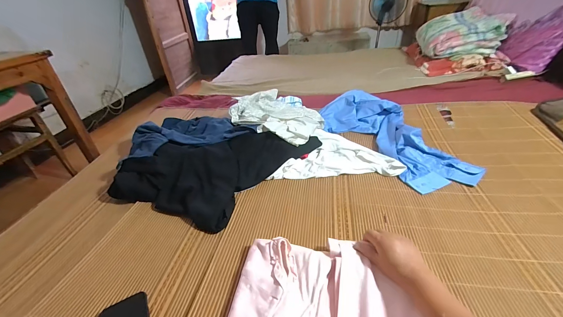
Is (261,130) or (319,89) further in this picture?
(319,89)

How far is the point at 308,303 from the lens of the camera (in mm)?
450

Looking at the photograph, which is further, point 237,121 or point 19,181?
point 19,181

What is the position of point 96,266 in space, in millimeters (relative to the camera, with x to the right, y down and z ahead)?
(-399, 232, 555)

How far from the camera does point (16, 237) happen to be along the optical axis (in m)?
0.639

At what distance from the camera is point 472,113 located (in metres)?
1.026

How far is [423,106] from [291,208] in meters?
0.802

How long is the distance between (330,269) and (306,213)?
0.634 feet

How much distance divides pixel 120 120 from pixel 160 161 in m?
2.013

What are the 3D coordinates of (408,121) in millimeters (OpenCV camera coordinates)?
(526, -153, 1061)

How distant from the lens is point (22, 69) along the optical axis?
1.151 metres

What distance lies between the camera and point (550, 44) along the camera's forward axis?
1.230m

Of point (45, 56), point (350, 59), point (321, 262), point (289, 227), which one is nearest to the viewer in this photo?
point (321, 262)

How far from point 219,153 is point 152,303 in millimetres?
451

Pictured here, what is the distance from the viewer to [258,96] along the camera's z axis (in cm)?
120.7

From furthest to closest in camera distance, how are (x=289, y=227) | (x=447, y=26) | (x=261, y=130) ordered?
(x=447, y=26)
(x=261, y=130)
(x=289, y=227)

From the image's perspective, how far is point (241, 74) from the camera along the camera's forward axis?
6.541ft

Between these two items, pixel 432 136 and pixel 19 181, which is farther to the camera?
pixel 19 181

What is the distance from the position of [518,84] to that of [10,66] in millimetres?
2336

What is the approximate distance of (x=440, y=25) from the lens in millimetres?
1656

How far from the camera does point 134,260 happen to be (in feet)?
1.859

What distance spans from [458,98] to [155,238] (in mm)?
1369

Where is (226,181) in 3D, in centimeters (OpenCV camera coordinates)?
(-16.0, 6.7, 73.9)
